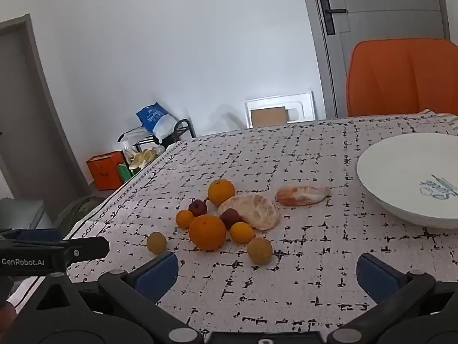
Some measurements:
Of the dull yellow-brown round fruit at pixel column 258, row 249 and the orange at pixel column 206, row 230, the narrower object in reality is the dull yellow-brown round fruit.
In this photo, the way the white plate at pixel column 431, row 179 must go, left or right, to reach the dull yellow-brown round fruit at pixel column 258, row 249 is left.
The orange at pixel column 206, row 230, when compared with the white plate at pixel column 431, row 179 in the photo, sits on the left.
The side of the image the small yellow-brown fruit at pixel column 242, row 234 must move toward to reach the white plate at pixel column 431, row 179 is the right.
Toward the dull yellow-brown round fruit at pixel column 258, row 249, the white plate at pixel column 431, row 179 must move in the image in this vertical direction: down.
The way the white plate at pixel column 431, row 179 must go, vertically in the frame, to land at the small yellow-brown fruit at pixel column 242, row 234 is down.
